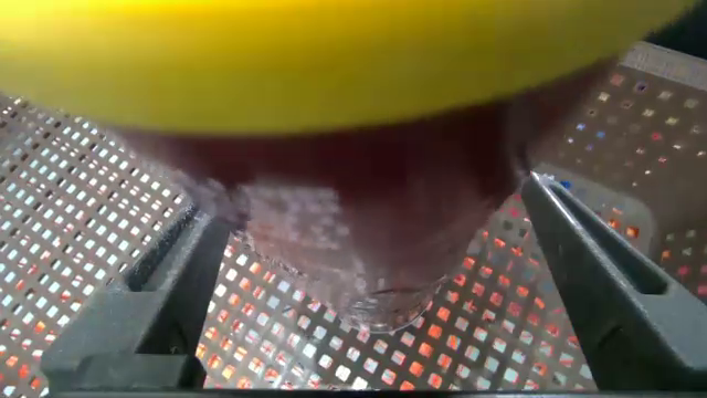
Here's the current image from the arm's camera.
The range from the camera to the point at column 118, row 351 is 2.6 in.
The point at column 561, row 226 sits 4.0 in from the camera.
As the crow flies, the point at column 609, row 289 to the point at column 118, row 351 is 4.1 in.
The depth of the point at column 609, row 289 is 3.3 in.
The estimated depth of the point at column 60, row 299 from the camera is 8.5 in.
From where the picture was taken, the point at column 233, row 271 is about 8.4 in away.
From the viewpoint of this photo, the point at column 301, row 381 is 7.4 in away.
